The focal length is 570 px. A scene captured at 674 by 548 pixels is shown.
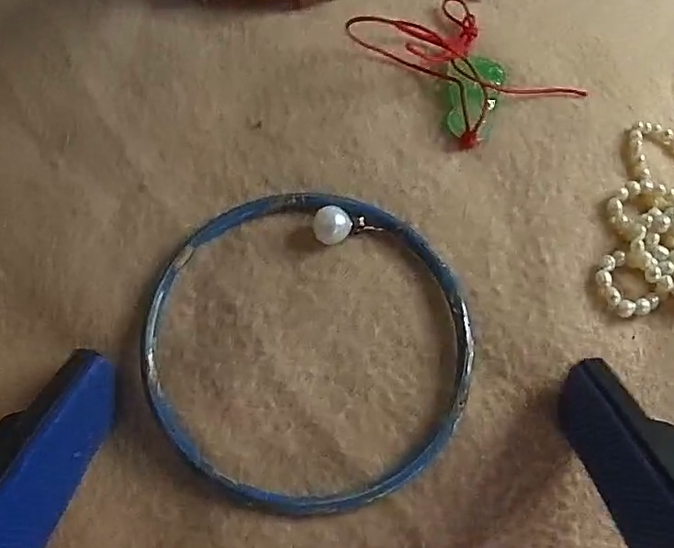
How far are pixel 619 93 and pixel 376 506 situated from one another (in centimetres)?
13.7

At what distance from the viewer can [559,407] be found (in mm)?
113

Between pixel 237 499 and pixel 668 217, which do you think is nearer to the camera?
pixel 237 499

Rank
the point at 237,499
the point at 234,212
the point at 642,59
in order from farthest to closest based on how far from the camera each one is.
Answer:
the point at 642,59 → the point at 234,212 → the point at 237,499

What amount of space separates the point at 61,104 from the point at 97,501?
103 mm

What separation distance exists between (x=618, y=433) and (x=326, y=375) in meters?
0.058

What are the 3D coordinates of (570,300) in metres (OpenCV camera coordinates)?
(0.054, 0.007, 0.124)

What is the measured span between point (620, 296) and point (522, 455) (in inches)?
1.75

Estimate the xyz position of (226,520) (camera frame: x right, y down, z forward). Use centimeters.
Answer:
(-2.1, 4.9, 10.1)

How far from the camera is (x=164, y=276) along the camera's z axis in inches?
4.66

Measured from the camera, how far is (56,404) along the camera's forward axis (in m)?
0.087

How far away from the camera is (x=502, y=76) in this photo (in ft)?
0.490

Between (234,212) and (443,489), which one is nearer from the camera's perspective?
(443,489)

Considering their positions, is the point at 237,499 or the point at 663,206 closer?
the point at 237,499

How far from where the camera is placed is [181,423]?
0.108 m

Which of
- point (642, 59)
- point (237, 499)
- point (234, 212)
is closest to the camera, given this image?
point (237, 499)

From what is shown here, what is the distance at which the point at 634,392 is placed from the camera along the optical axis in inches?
4.55

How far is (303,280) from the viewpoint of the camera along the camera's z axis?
12.3 centimetres

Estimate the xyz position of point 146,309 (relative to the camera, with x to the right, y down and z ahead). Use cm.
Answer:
(-4.1, 0.8, 11.7)

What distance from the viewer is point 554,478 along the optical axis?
0.352 feet

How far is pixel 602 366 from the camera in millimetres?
102

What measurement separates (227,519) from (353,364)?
0.133 feet

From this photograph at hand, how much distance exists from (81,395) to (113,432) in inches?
0.62
